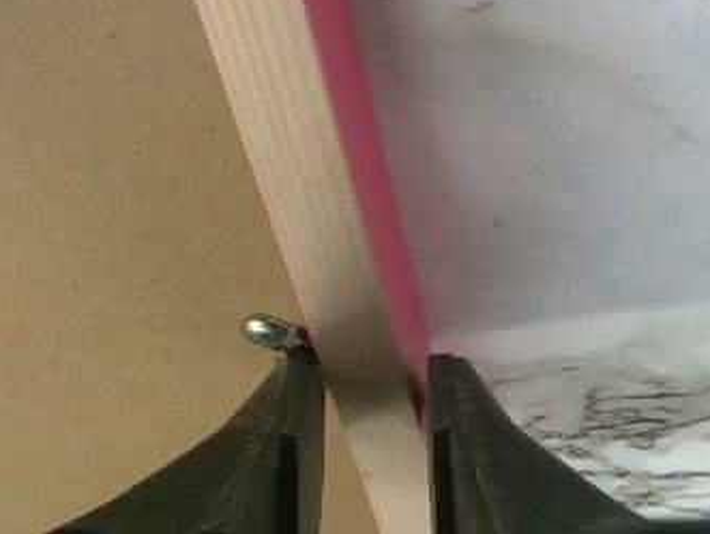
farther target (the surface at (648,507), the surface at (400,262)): surface at (648,507)
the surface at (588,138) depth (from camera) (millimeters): 129
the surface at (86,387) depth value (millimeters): 178
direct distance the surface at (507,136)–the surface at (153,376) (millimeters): 87
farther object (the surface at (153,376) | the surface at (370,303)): surface at (153,376)
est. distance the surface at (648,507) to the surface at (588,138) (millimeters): 95
